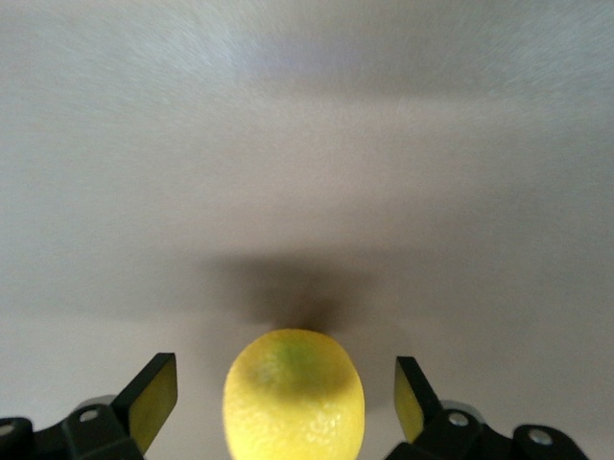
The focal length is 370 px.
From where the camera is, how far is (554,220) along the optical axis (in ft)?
0.50

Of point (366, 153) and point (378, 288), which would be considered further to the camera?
point (378, 288)

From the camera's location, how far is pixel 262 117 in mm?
147

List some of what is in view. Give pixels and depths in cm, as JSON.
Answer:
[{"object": "lemon", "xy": [294, 396], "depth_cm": 13.7}]

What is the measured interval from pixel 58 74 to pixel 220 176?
0.243 feet

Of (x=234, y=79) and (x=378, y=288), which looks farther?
(x=378, y=288)

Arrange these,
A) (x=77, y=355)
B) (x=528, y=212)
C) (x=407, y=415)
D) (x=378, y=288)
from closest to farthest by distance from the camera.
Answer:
(x=407, y=415)
(x=528, y=212)
(x=378, y=288)
(x=77, y=355)

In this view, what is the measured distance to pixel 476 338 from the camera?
0.18 m

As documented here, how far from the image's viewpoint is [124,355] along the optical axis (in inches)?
8.28

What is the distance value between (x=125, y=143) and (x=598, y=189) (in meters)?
0.19

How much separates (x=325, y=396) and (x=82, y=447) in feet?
0.26

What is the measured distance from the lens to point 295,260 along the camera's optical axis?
0.568 feet

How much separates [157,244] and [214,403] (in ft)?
0.35

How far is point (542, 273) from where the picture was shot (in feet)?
0.54

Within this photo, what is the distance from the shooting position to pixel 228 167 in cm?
15.7

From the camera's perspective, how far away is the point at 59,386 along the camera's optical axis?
0.23m

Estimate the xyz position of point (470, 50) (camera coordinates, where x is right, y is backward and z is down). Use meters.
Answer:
(0.057, -0.130, -0.065)

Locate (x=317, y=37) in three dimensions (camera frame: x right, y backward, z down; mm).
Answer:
(3, -133, -71)
